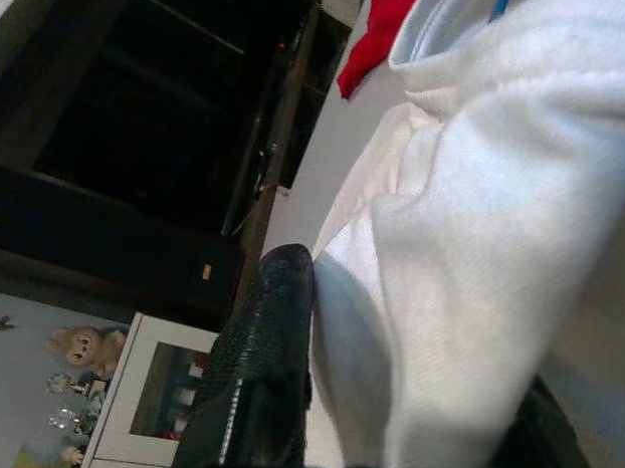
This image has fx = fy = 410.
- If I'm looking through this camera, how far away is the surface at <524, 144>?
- I'd say 6.0 centimeters.
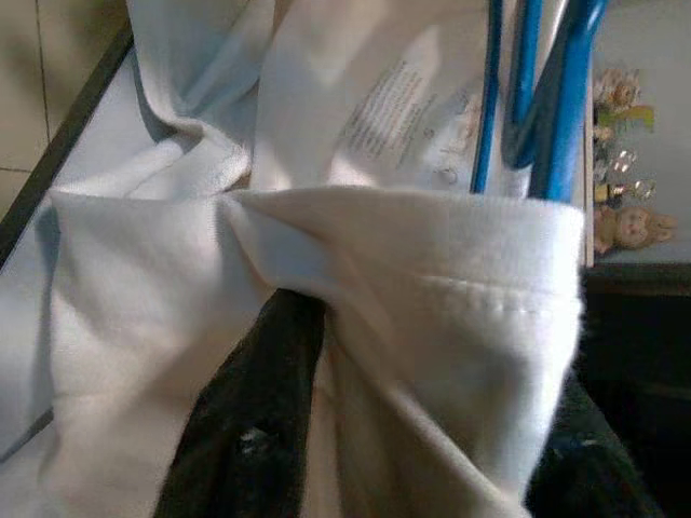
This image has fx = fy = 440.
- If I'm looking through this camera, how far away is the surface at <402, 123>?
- I'd say 14.6 centimeters.
